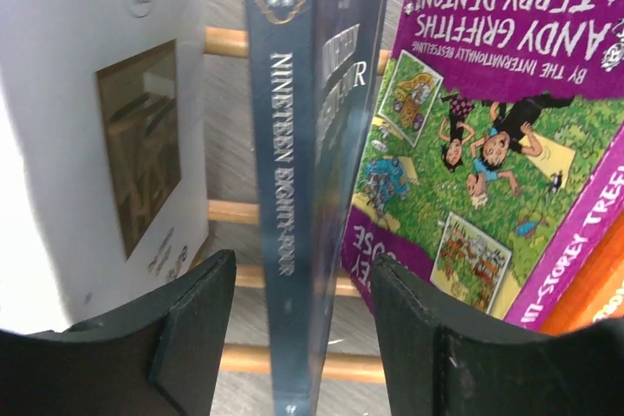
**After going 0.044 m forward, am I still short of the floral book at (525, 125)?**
No

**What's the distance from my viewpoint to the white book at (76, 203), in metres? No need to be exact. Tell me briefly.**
Somewhere near 0.11 m.

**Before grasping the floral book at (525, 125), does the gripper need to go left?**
No

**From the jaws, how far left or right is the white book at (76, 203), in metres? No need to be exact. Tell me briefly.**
0.07 m left, more or less.

